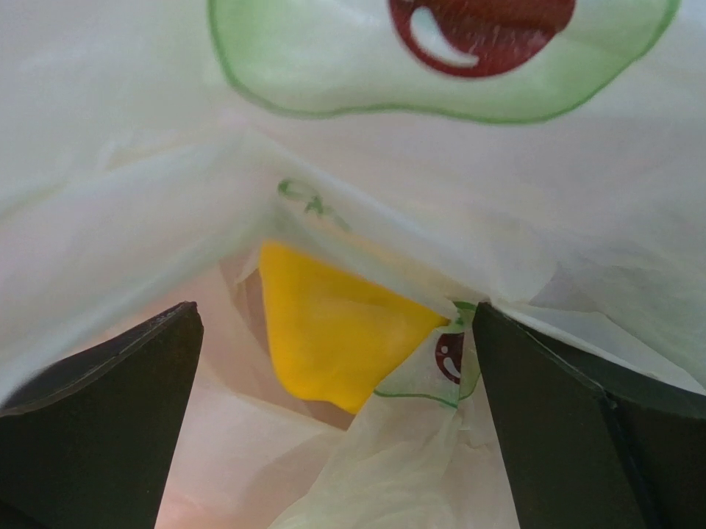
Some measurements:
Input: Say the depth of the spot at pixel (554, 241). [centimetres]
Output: 14.8 cm.
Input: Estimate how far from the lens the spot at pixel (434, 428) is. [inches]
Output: 6.5 in.
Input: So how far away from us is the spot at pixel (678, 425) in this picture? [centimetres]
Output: 6.1 cm.
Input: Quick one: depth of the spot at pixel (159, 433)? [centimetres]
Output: 11.5 cm.
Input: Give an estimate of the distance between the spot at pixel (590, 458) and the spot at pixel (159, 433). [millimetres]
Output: 95 mm.
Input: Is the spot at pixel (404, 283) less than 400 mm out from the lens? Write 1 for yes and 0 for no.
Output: 1
